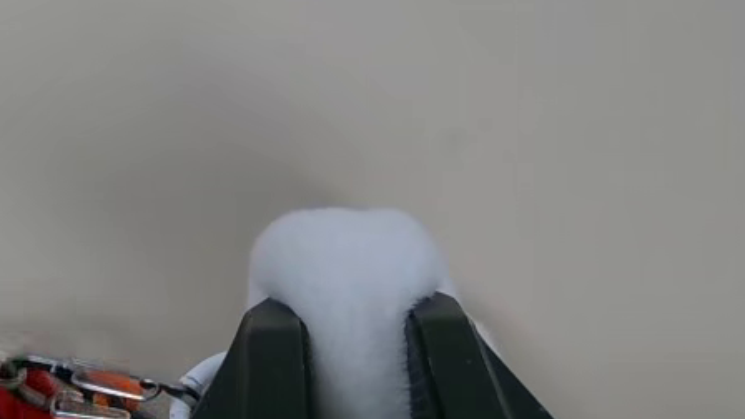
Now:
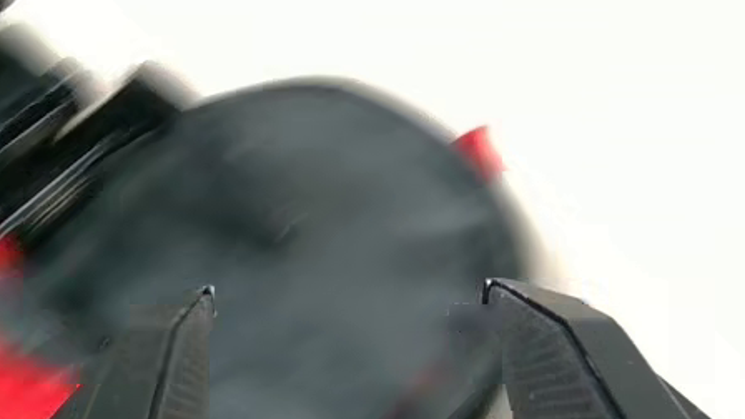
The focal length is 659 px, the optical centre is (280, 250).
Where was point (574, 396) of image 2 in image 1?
on the gripper
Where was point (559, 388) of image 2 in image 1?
on the gripper
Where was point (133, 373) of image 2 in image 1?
on the gripper
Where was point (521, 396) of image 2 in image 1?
on the gripper
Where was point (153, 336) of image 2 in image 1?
on the gripper
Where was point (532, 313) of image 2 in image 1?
on the gripper
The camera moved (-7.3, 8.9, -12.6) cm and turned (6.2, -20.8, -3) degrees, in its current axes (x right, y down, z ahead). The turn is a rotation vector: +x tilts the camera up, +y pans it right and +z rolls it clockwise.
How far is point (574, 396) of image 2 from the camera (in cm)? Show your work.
Match in image 1: it moves with the camera, so can't triangulate
Estimated depth ≈ 7.4 cm
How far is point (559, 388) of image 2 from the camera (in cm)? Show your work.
Match in image 1: it moves with the camera, so can't triangulate
Estimated depth ≈ 7.8 cm
